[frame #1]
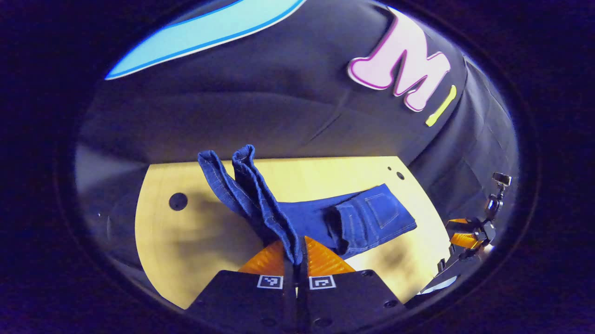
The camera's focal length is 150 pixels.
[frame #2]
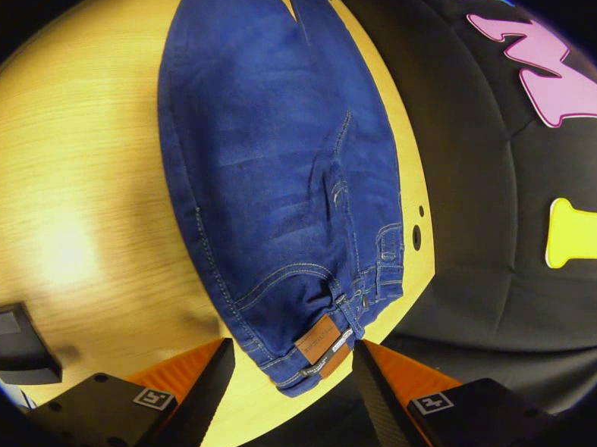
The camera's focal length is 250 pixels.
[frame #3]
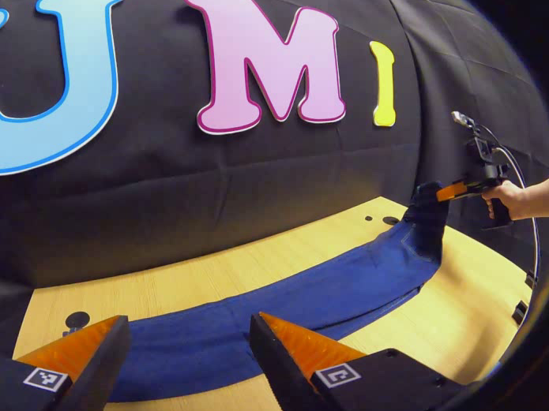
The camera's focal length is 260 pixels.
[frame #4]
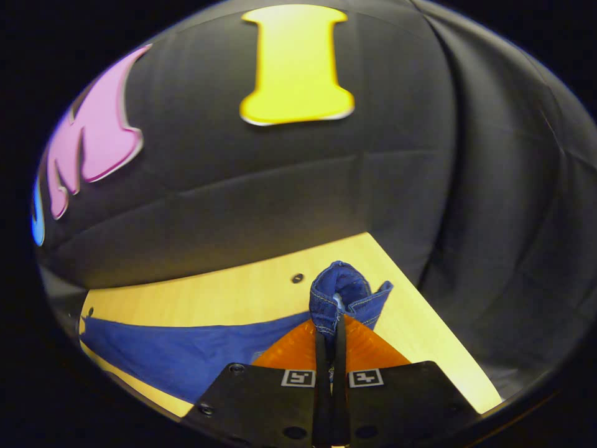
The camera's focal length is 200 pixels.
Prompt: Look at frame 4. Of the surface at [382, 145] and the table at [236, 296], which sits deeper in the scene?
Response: table at [236, 296]

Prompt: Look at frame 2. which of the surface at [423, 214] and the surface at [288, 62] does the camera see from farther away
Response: surface at [423, 214]

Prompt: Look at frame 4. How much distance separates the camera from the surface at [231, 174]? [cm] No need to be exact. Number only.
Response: 29

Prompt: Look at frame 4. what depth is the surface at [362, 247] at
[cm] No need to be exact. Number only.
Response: 45

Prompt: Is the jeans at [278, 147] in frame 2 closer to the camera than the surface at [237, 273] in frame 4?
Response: yes

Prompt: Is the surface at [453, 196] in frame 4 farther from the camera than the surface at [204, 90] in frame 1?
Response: yes

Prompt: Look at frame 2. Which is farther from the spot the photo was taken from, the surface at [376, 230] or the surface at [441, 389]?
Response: surface at [376, 230]

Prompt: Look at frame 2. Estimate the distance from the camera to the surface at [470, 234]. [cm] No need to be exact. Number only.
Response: 43

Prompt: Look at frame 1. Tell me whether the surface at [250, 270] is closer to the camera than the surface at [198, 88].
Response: yes

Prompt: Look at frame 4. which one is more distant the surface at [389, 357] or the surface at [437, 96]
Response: surface at [437, 96]

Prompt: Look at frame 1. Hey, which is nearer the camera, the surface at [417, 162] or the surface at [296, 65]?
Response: surface at [296, 65]

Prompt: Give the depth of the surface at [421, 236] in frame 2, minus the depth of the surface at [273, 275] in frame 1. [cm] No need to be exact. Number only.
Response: 38

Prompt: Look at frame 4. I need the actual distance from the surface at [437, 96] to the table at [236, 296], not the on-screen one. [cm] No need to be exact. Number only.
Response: 66

